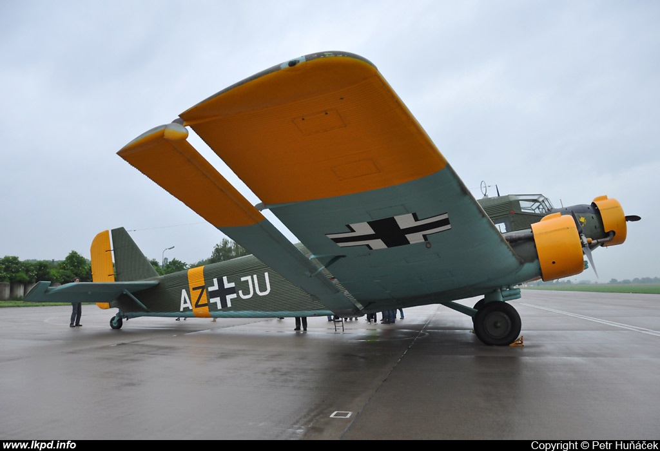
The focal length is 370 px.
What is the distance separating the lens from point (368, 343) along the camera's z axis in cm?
722

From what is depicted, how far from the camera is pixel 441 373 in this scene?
14.8ft

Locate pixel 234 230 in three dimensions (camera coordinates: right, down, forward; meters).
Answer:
(-1.10, 0.06, 4.29)

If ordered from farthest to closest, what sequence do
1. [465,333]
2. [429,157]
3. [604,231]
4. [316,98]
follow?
[465,333] → [604,231] → [429,157] → [316,98]

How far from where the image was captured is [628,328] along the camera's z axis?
845 cm

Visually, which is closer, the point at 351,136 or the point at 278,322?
the point at 351,136

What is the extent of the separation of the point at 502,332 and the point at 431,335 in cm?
220

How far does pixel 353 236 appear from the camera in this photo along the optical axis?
446cm

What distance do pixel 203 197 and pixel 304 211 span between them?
1036 mm

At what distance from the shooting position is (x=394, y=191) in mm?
3584

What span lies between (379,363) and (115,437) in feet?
11.4

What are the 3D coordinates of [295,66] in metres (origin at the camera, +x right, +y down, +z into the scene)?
(-0.22, -1.04, 2.42)

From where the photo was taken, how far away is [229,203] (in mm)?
3822

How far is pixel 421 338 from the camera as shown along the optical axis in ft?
25.5

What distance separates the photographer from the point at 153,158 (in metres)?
3.15

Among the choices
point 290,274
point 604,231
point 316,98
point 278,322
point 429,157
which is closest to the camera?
point 316,98

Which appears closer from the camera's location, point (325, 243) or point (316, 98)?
point (316, 98)

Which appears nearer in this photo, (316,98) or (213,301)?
(316,98)

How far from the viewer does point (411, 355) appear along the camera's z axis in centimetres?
577

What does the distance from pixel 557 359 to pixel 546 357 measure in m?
0.20

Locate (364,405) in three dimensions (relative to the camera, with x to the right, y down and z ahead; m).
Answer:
(0.31, 1.60, 3.30)

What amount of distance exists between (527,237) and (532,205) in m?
1.90

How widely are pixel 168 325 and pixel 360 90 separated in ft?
40.6
